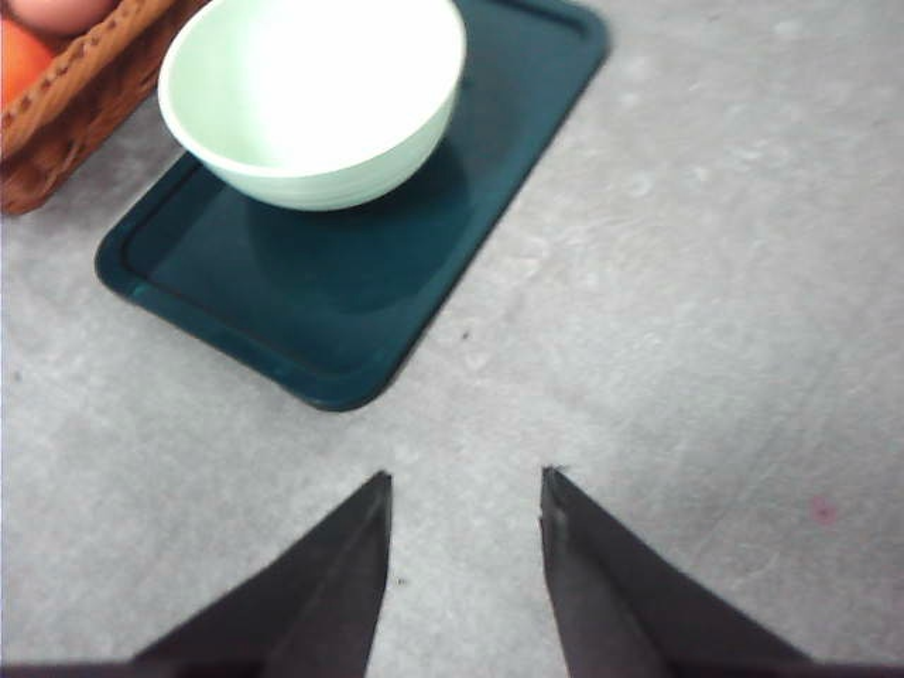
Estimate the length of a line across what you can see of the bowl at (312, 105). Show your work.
Real size ~ 12.3 cm
Edges: (160, 105), (454, 105)
Apparent size = 454 - 160 = 294 px
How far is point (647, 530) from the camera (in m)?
0.247
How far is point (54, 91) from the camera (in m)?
0.281
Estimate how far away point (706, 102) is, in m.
0.338
